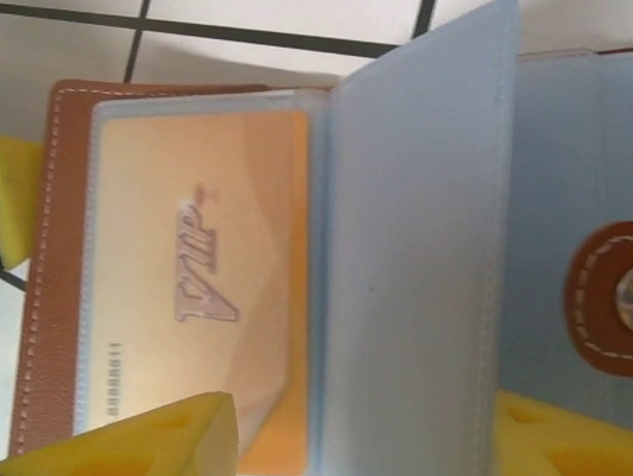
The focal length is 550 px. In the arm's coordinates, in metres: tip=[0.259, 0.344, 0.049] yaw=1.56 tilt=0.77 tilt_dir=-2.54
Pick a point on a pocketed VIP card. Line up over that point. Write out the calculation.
Pocketed VIP card: pixel (204, 279)
Going straight down, the gripper lands at: (380, 405)
Error right in the picture ≈ -0.046 m
Error up in the picture ≈ 0.025 m
Picture right, in the arm's axes = (cos(yaw), sin(yaw)) = (cos(1.56), sin(1.56)) = (0.011, 1.000)
Picture up, in the arm's axes = (-sin(yaw), cos(yaw)) = (-1.000, 0.011)
Move = error right × picture right + error up × picture up = -0.046 × (0.011, 1.000) + 0.025 × (-1.000, 0.011) = (-0.026, -0.046) m
Target = tip + move = (0.259, 0.344) + (-0.026, -0.046) = (0.233, 0.298) m
Distance to move = √((-0.026)² + (-0.046)²) = 0.053 m
Lined up to begin with (within 0.02 m)? 0.053 ≥ 0.02, so no
